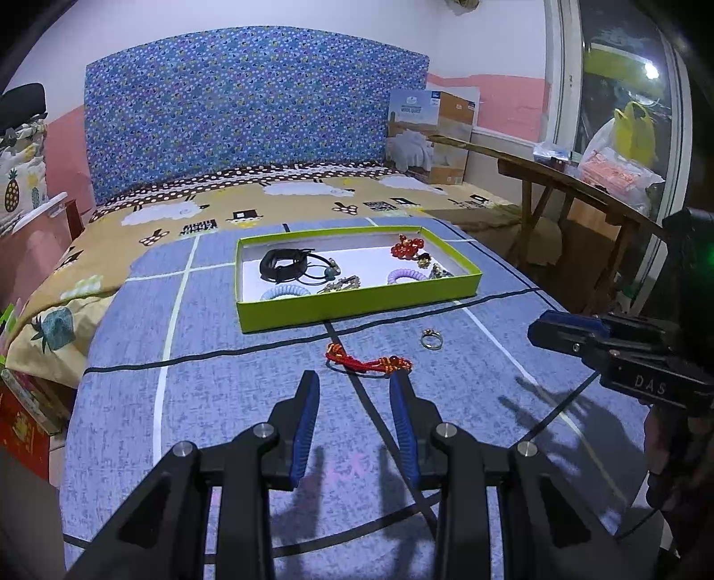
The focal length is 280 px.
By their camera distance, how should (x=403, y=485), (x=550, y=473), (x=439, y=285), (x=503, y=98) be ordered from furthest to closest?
(x=503, y=98) > (x=439, y=285) > (x=403, y=485) > (x=550, y=473)

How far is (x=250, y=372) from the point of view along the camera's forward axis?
0.204 m

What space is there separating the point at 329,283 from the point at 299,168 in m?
1.191

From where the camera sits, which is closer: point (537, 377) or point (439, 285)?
point (537, 377)

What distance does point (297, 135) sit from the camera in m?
1.217

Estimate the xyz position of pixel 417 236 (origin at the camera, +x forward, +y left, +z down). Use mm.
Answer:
(421, -102, -112)

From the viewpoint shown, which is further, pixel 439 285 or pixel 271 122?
pixel 271 122

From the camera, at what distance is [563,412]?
0.179 m

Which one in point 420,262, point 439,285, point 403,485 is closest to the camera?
point 403,485

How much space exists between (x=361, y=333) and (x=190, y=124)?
1.366 meters

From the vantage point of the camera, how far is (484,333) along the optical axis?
0.266 meters

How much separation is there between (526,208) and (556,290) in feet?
1.869

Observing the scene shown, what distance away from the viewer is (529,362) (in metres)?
0.233

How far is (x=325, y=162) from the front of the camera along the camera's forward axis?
53.85 inches

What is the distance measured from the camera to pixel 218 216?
0.691m

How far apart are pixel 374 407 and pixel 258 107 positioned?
56.53 inches

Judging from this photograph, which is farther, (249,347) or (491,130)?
(491,130)

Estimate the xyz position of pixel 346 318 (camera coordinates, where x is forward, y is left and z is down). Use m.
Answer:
(0.268, 0.006, 0.012)

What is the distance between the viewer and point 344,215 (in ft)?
2.384

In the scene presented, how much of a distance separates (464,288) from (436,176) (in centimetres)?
118.9

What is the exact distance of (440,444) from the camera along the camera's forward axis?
0.230ft

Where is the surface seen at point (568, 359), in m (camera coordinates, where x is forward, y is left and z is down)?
(0.236, -0.243, 0.060)

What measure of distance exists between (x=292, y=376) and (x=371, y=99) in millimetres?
1617
